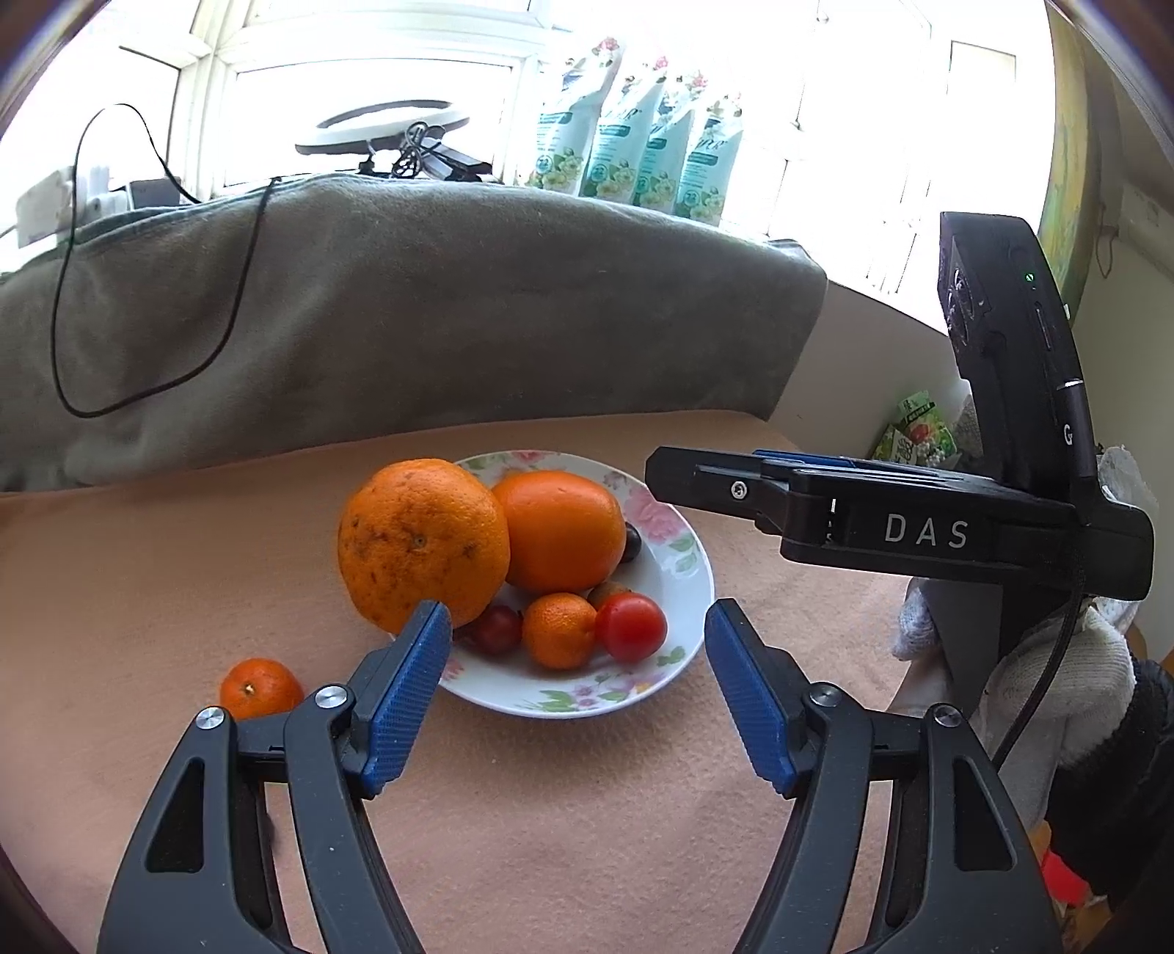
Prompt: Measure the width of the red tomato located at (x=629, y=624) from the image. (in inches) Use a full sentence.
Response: The red tomato located at (x=629, y=624) measures 1.2 in across.

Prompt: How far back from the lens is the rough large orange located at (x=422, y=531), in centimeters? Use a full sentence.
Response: The camera sees the rough large orange located at (x=422, y=531) at a depth of 15.7 cm.

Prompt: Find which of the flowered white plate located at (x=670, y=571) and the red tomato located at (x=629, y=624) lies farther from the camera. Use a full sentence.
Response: From the camera's viewpoint, the farther of the flowered white plate located at (x=670, y=571) and the red tomato located at (x=629, y=624) is the flowered white plate.

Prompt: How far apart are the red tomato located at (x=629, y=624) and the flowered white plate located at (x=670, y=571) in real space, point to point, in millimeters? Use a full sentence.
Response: The real-world distance between the red tomato located at (x=629, y=624) and the flowered white plate located at (x=670, y=571) is approximately 68 mm.

